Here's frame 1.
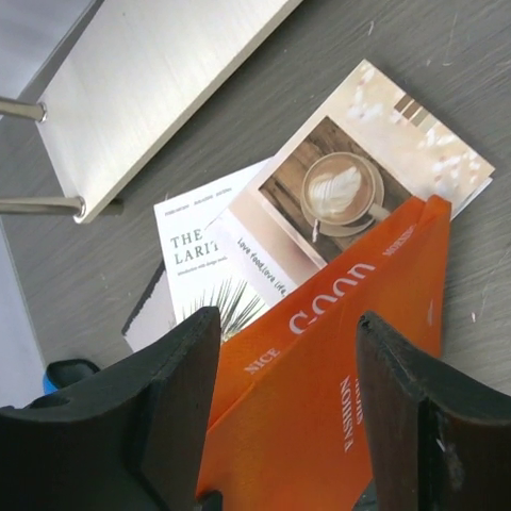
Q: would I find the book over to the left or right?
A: right
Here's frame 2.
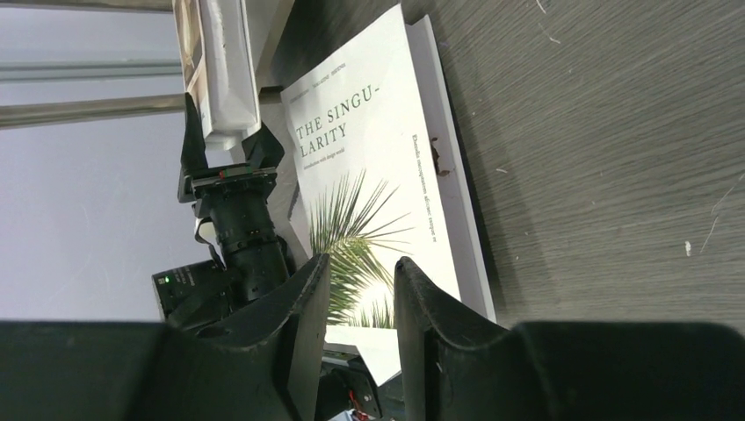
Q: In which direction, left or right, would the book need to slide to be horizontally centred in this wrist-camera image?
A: right
